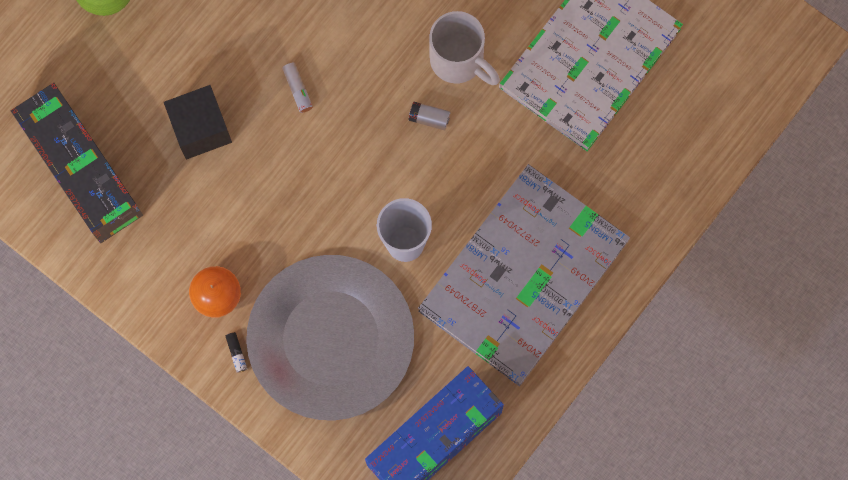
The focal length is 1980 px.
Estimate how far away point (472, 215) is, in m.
2.56
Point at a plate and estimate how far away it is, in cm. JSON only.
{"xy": [330, 337], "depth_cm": 251.9}
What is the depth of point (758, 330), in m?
3.31
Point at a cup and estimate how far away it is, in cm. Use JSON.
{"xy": [404, 228], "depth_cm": 254.8}
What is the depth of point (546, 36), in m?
2.58
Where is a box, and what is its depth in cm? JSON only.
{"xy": [437, 430], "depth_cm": 240.5}
